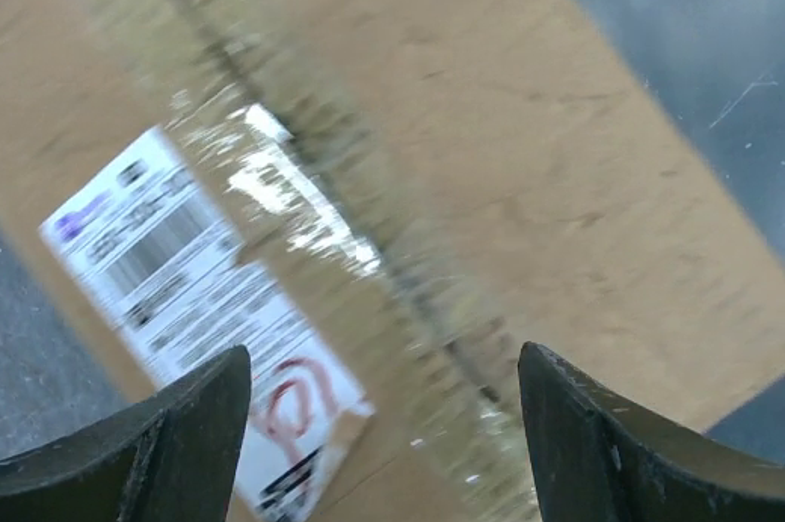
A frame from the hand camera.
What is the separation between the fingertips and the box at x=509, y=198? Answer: Straight-line range from the fingertips to the box at x=509, y=198: 7.0 centimetres.
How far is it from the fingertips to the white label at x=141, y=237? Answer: The separation between the fingertips and the white label at x=141, y=237 measures 9.1 centimetres.
